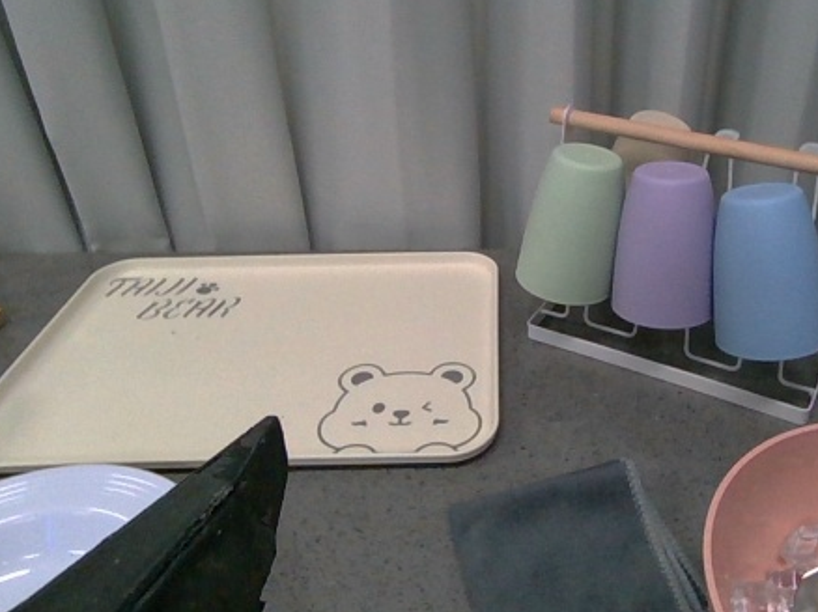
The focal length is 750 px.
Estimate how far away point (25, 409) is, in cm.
55.9
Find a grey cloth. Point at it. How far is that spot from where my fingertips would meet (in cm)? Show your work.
Where the fingertips would meet: at (574, 435), depth ≈ 10.0 cm
Grey cloth: at (583, 594), depth ≈ 40.9 cm
Forward = object depth - fingertip depth = 40.9 - 10.0 = 30.9 cm
Right of the fingertips ≈ 2.9 cm
Down from the fingertips ≈ 15.8 cm
Total distance = √(forward² + right² + down²) = √(30.9² + 2.9² + 15.8²) = 34.8 cm
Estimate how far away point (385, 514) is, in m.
0.471
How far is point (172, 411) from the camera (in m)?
0.557
